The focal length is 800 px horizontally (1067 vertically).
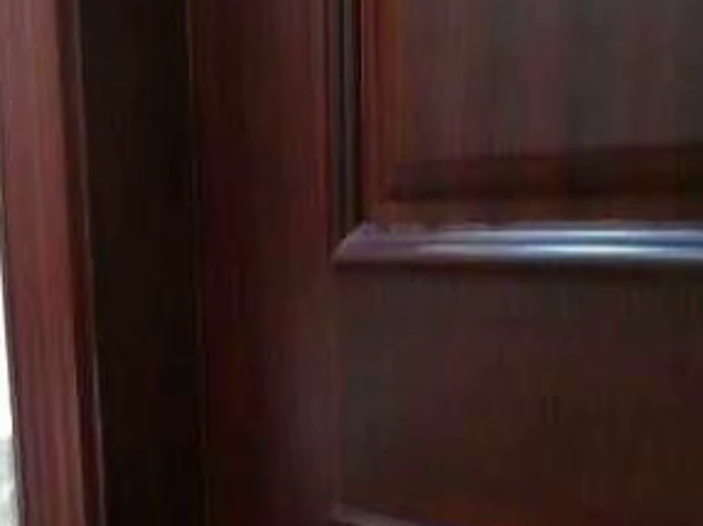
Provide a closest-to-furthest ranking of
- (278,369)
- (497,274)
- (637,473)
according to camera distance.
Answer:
(637,473)
(497,274)
(278,369)

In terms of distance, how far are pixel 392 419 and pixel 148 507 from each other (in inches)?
7.15

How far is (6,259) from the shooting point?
520 mm

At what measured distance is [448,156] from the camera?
1.581 feet

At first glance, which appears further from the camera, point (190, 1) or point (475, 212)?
point (190, 1)

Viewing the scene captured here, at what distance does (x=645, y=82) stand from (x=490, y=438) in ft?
0.534

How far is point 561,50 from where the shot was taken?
44.6cm

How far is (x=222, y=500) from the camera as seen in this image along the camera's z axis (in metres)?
0.585

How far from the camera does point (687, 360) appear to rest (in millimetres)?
419

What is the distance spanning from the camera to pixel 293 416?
0.548 metres

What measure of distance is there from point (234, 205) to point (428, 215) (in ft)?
0.483

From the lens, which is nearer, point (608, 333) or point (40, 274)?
point (608, 333)

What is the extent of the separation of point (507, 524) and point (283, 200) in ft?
0.691

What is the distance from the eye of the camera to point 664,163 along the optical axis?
0.423m

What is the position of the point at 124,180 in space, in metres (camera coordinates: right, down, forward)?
(-0.153, -0.041, 0.528)

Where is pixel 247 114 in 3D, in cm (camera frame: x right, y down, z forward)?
(-7.3, -7.5, 55.5)

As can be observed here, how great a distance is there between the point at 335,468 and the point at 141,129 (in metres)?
0.216

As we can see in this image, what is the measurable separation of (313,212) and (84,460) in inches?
7.70

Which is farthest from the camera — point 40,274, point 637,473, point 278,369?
point 278,369

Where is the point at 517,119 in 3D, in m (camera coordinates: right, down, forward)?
(0.087, -0.057, 0.459)

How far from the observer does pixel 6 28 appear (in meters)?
0.506

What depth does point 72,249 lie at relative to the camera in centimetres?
50.2
